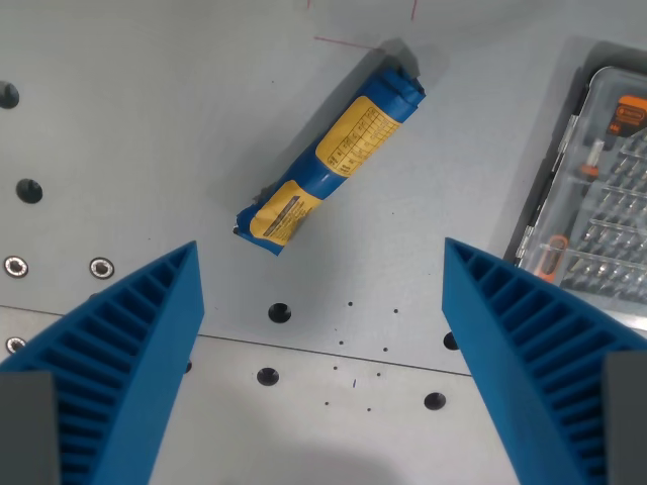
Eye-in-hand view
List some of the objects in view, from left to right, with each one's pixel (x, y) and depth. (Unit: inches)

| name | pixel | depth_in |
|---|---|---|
| blue plastic bag roll | [389, 96] | 14.6 |
| clear plastic toolbox | [587, 237] | 17.0 |

